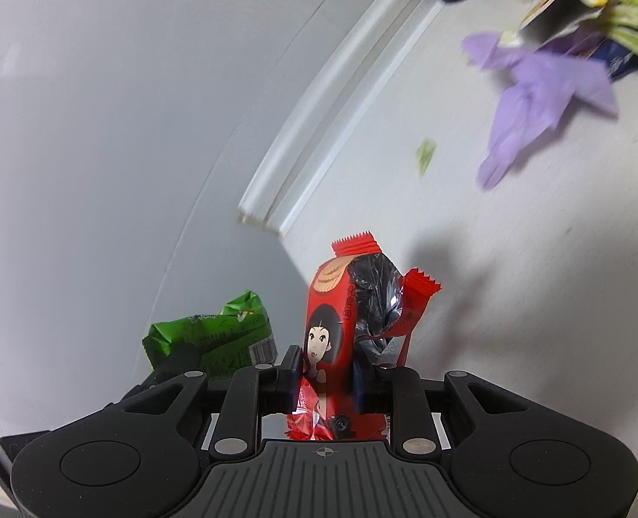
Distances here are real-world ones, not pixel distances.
Measured point to point, pixel (559, 301) and pixel (493, 45) are seven inches apart.
From the lens, pixel (276, 169) is about fourteen inches away.
Pixel (559, 301) is at a depth of six inches.
In this image, the depth of pixel (364, 303) is roughly five inches.
Pixel (493, 45) lies at roughly seven inches from the camera.
From the viewpoint of this photo, pixel (562, 350) is six inches away.
